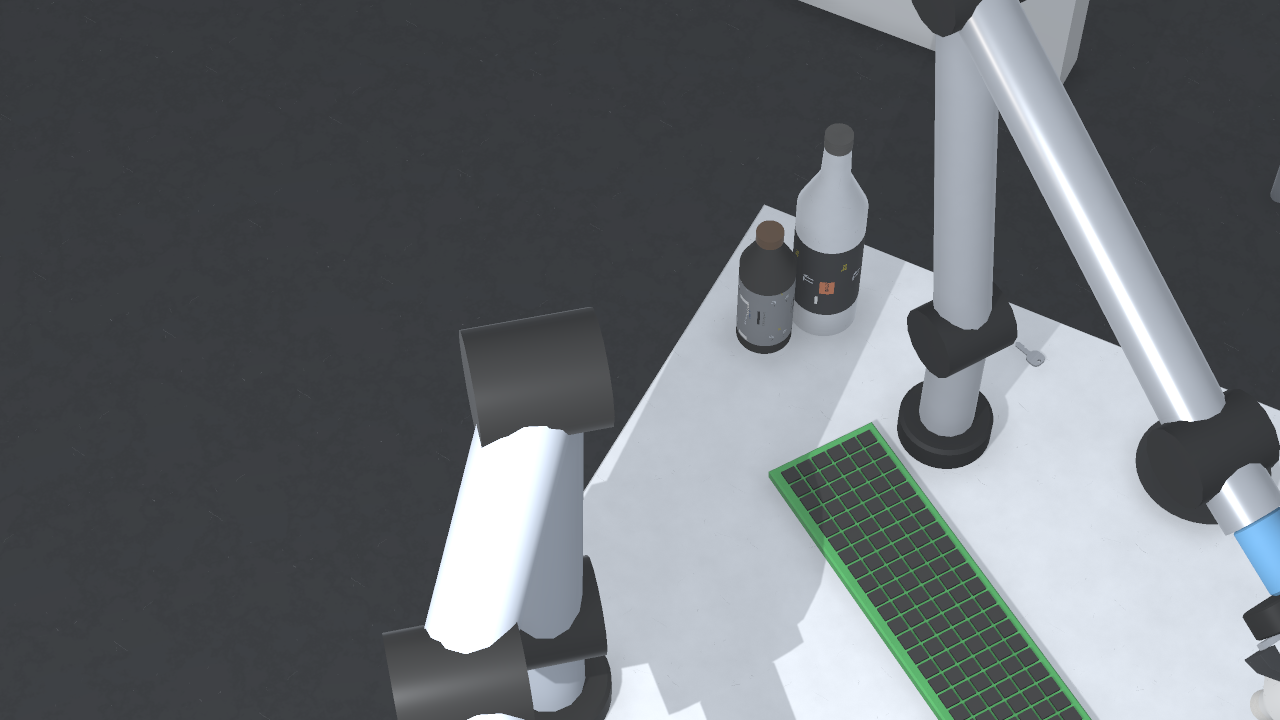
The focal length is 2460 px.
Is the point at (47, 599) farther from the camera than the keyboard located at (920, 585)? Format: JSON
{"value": true}
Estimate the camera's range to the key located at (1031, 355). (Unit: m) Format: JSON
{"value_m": 2.73}
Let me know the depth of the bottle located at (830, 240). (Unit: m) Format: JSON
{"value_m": 2.60}
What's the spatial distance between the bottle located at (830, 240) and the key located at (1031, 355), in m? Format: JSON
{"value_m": 0.29}
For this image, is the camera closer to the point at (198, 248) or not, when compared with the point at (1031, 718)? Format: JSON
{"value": false}
